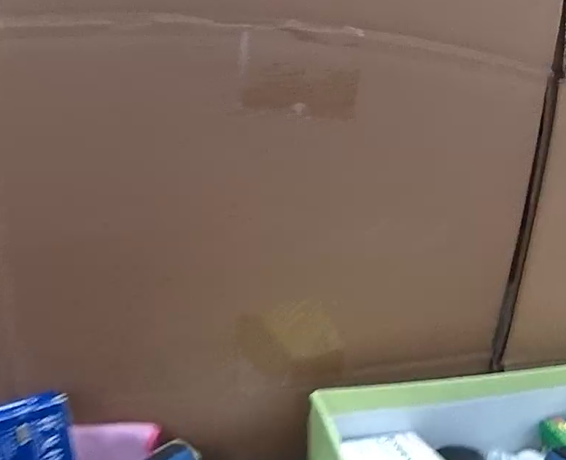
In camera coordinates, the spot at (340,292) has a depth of 334 mm.
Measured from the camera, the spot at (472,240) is 348 mm away.
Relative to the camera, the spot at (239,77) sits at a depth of 281 mm.
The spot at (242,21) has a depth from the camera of 273 mm.
